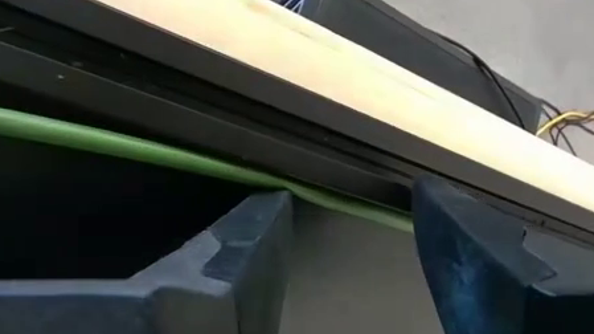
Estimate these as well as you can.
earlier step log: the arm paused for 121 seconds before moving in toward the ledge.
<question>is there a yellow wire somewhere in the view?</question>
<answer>yes, over on the right</answer>
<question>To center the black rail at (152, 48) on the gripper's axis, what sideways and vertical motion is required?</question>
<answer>1.8 inches left, then 1.5 inches up</answer>
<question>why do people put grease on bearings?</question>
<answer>grease cuts down friction and wear so the parts turn smoothly.</answer>
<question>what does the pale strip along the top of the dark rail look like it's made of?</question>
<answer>it looks like it's made of light-colored wood.</answer>
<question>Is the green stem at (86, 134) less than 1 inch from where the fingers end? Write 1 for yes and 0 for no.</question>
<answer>0</answer>
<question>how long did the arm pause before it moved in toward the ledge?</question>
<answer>it paused for 121 seconds.</answer>
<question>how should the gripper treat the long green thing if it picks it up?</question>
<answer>grip it gently, don't crush it</answer>
